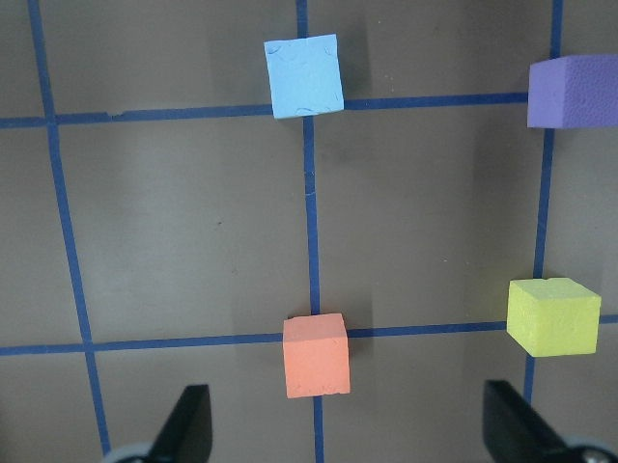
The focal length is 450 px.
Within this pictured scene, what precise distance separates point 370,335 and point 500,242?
167 mm

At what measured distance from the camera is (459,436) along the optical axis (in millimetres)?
517

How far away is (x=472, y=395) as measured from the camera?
50.5cm

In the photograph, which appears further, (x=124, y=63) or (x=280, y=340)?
(x=280, y=340)

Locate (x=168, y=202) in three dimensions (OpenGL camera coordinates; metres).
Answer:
(-0.142, 0.029, -0.447)

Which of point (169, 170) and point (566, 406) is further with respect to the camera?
point (566, 406)

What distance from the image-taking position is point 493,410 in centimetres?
13.6

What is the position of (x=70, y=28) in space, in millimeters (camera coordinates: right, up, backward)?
(-219, 186, -408)

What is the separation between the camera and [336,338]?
0.421m

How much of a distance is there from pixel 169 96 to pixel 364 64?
18.6 cm

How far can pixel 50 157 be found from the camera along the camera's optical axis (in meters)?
0.434

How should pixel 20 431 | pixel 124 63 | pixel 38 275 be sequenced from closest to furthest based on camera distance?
pixel 124 63 → pixel 38 275 → pixel 20 431

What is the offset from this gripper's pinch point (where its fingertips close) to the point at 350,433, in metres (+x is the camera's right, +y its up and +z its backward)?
(0.033, -0.174, -0.353)

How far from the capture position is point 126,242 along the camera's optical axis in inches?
17.94

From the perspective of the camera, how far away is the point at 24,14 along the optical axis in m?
0.405

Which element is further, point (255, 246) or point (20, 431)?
point (20, 431)

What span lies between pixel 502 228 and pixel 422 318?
0.126 metres

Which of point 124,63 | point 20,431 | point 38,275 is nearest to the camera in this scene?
point 124,63

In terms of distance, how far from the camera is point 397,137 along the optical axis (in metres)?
0.437

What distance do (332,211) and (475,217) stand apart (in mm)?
146

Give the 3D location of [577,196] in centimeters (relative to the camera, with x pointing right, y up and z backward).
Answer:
(27.1, 3.6, -45.5)

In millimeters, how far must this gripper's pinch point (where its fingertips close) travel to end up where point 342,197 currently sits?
305

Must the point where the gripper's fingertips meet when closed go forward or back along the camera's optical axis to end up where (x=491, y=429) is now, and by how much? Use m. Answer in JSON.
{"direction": "back", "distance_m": 0.021}

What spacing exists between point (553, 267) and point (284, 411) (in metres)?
0.331

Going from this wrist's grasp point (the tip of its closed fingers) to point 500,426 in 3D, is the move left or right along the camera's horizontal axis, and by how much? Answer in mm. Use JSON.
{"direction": "right", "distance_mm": 44}

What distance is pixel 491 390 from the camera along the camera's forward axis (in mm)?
139

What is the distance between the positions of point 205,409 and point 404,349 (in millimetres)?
382
